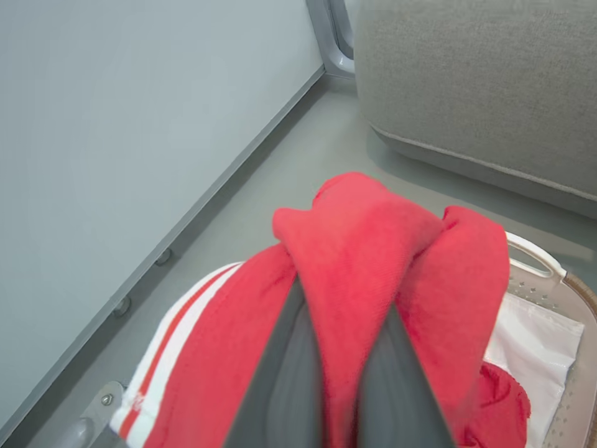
* **the surface at x=112, y=85 camera distance (cm):** 40.6
* **camera range to the surface at x=30, y=173 (cm):** 37.9
* **viewer distance to the surface at x=532, y=214 (cm):** 44.2
* **camera range to the surface at x=370, y=144 (cm):** 62.3
* **the surface at x=555, y=378 distance from lens (cm):** 27.7
